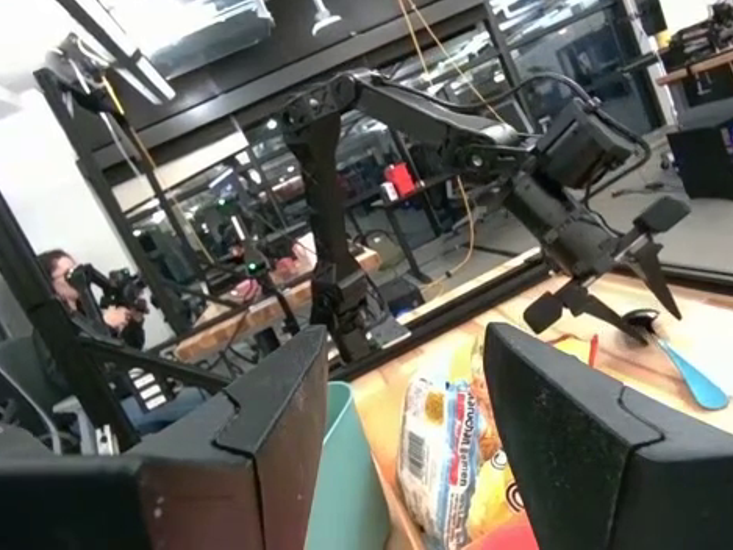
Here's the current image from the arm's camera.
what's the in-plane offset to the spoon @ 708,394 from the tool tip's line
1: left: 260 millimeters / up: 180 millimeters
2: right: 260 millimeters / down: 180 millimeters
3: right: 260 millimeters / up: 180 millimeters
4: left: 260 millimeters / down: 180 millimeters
2: right: 260 millimeters / down: 180 millimeters

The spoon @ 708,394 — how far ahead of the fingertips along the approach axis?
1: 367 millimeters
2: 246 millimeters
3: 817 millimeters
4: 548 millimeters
2: 246 millimeters

